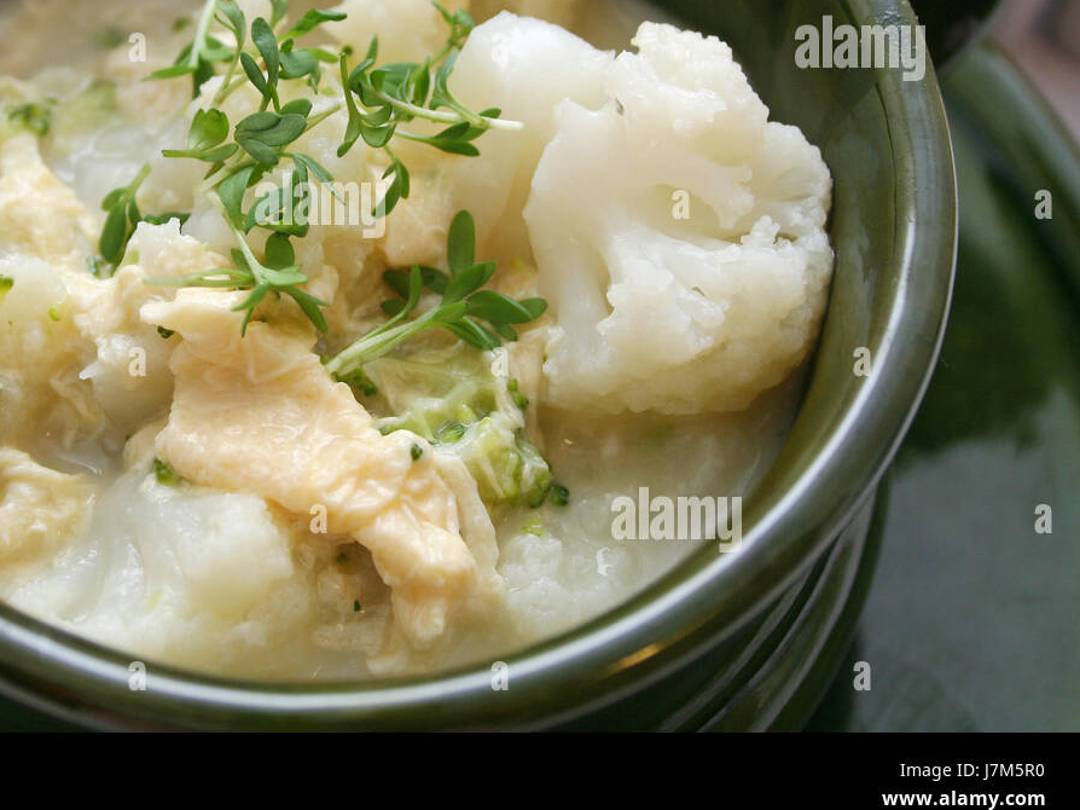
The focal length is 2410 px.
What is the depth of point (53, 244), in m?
0.223
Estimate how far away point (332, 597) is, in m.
0.203
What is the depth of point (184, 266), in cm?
21.0
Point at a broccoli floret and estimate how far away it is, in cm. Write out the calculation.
Location: (465, 420)
Edges: (389, 354), (557, 501)
Span in the image = sqrt((557 - 389)**2 + (501 - 354)**2) = 223 px
Physical span ~ 1.9 cm
Distance from the camera = focal length * physical span / span in the image = 2410 * 1.9 / 223 = 20.5 cm
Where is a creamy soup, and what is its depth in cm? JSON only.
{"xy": [315, 287], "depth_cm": 21.2}
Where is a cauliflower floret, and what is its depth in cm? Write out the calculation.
Location: (677, 237)
Edges: (671, 412), (683, 33)
Span in the image = sqrt((683 - 671)**2 + (412 - 33)**2) = 379 px
Physical span ~ 3.3 cm
Distance from the camera = focal length * physical span / span in the image = 2410 * 3.3 / 379 = 21.0 cm
